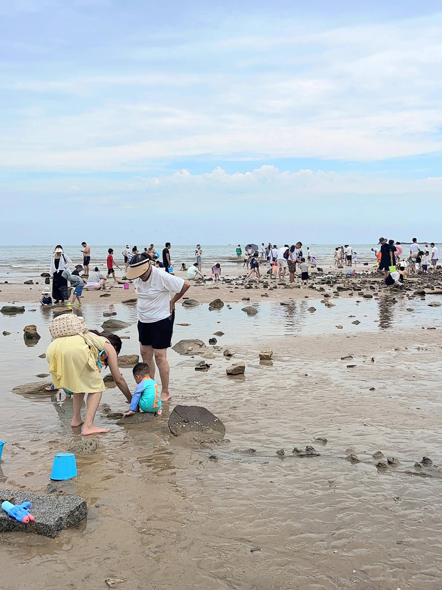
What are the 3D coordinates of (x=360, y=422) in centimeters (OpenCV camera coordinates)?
(158, 144, 620)

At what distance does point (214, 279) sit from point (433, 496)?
25.4 meters

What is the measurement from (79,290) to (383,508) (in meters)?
16.0

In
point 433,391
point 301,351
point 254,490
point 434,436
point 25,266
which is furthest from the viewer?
point 25,266

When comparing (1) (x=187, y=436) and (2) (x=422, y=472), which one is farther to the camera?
(1) (x=187, y=436)

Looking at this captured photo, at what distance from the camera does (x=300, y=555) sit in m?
3.58

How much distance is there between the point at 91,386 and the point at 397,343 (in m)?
7.09

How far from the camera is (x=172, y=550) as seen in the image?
11.9ft

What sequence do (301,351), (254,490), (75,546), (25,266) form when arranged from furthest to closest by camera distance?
(25,266)
(301,351)
(254,490)
(75,546)

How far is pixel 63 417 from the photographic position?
664 cm

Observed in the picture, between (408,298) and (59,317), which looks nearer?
(59,317)

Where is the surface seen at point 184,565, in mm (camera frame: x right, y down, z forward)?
(-232, 1708, 3469)

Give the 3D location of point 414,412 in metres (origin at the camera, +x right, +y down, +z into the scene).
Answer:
(2.28, 1.39, 6.48)

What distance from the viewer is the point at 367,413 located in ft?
21.4

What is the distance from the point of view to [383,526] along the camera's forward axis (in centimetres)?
393

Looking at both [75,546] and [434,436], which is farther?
[434,436]

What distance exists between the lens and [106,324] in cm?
1334

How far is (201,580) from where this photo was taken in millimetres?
3330

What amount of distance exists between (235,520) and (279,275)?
27121mm

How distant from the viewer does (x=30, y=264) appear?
58.3 metres

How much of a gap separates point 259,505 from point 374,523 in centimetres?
87

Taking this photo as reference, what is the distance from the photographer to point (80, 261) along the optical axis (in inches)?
2388

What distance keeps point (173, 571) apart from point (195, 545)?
31 centimetres
